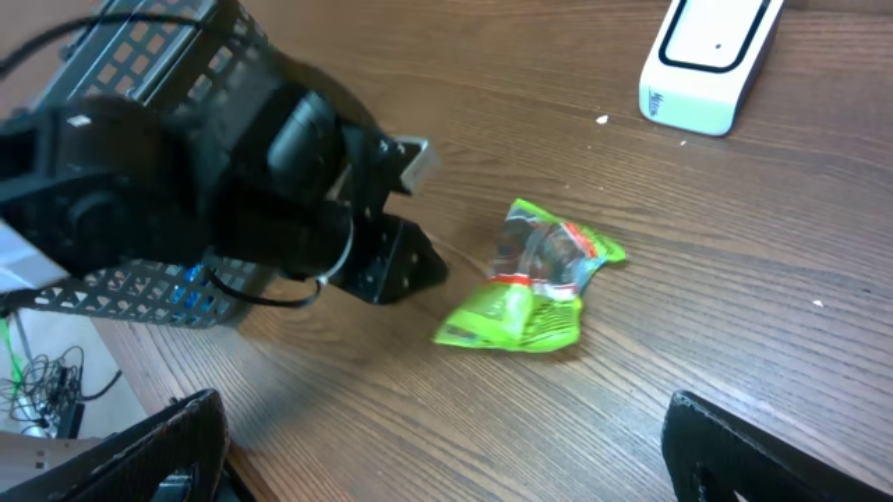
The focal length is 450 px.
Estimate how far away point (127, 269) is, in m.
0.486
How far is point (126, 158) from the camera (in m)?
0.211
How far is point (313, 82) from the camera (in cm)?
24.3
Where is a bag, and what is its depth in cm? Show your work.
Location: (537, 285)
Opposite edges: (499, 349), (571, 223)
Size in the image = sqrt((571 - 499)^2 + (349 - 223)^2) = 145 px
Physical size ≈ 14.1 cm
Depth = focal length * physical size / size in the image = 450 * 14.1 / 145 = 43.8 cm
